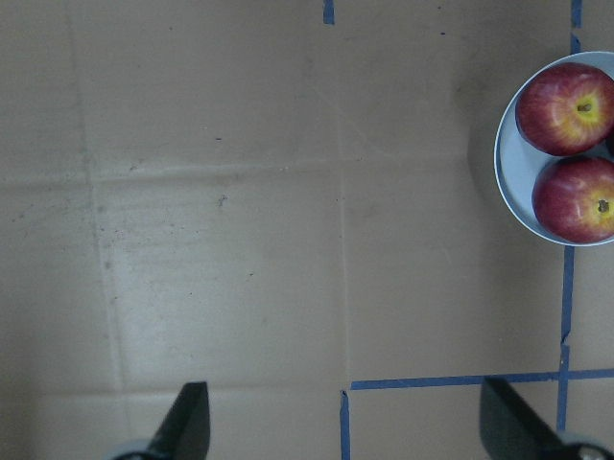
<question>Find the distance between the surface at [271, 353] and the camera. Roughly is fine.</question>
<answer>Seen from the camera, the surface at [271, 353] lies at a depth of 48 centimeters.</answer>
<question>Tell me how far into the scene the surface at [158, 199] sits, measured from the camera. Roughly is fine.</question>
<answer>From where the picture was taken, the surface at [158, 199] is about 45 centimeters away.</answer>
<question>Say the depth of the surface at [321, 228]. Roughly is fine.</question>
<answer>The surface at [321, 228] appears at a camera distance of 45 centimeters.</answer>
